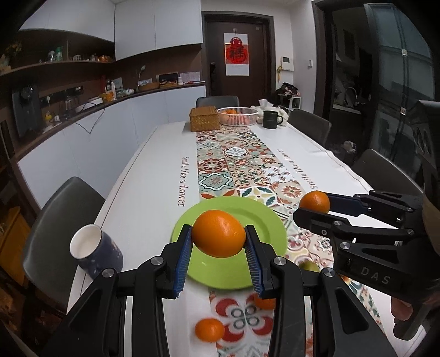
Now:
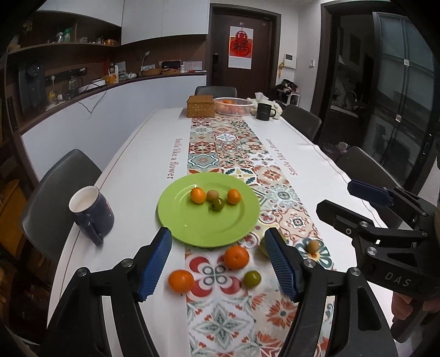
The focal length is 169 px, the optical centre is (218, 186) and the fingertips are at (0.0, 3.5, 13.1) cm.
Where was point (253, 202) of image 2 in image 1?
[277, 227]
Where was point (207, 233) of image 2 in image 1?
[232, 271]
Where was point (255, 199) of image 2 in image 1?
[279, 223]
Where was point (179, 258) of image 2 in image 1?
[204, 302]
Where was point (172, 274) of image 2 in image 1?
[198, 324]
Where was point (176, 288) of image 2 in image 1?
[204, 337]
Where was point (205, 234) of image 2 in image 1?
[230, 272]
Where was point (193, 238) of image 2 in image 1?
[217, 279]
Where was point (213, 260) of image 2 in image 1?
[242, 301]
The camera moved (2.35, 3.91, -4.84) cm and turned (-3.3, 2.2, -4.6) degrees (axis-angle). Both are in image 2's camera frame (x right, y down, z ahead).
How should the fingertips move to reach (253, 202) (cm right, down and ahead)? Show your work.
Match in image 1: (277, 227)
Lens distortion: too large to triangulate
Estimated depth ≈ 37.1 cm
Right of the camera ≈ 7.9 cm
Down from the camera ≈ 3.5 cm
Offset = (right, down, depth) - fingertips = (7.9, 3.5, 37.1) - (0.0, 3.5, 13.1) = (7.9, 0.0, 24.0) cm
Would the fingertips close on that exact spot? no
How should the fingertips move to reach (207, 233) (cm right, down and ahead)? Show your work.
Match in image 1: (232, 271)
Lens distortion: too large to triangulate
Estimated depth ≈ 31.5 cm
Right of the camera = (x - centre x) * depth / focal length = (207 - 218) * 31.5 / 169 = -2.1 cm
Down from the camera = (y - centre y) * depth / focal length = (233 - 186) * 31.5 / 169 = 8.8 cm
Offset = (right, down, depth) - fingertips = (-2.1, 8.8, 31.5) - (0.0, 3.5, 13.1) = (-2.1, 5.3, 18.4) cm
Would the fingertips close on that exact spot? no
